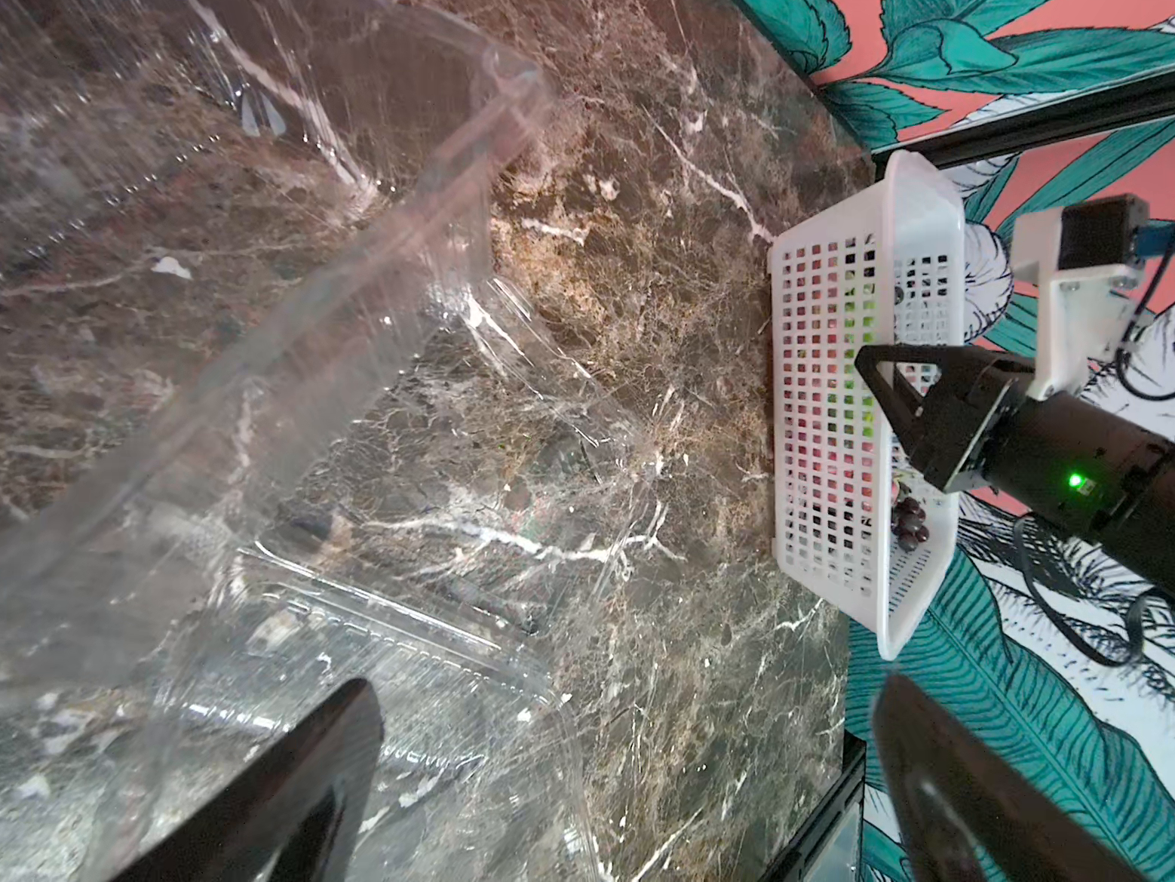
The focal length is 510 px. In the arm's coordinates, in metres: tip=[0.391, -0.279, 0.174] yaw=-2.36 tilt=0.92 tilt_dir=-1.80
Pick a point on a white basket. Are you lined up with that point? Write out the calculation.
White basket: pixel (883, 238)
Spot straight below the gripper: (328, 546)
Error right in the picture ≈ 0.302 m
Error up in the picture ≈ 0.154 m
Picture right, in the arm's axes = (cos(yaw), sin(yaw)) = (cos(-2.36), sin(-2.36)) = (-0.710, -0.704)
Picture up, in the arm's axes = (-sin(yaw), cos(yaw)) = (0.704, -0.710)
Move = error right × picture right + error up × picture up = 0.302 × (-0.710, -0.704) + 0.154 × (0.704, -0.710) = (-0.106, -0.322) m
Target = tip + move = (0.391, -0.279) + (-0.106, -0.322) = (0.285, -0.601) m
Distance to move = √((-0.106)² + (-0.322)²) = 0.339 m
Lined up (within 0.02 m)? 0.339 ≥ 0.02, so no
